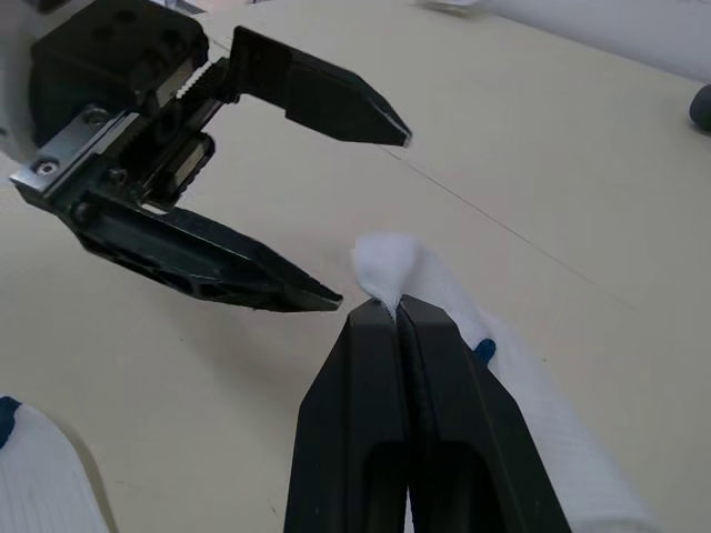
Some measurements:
Q: Point 32,419 closer than point 253,261?
A: No
Q: Which one's nearer, point 39,429 or point 522,428?
A: Point 522,428
Q: Is point 138,248 nearer the camera than point 228,479, or is it the reverse?
A: Point 138,248
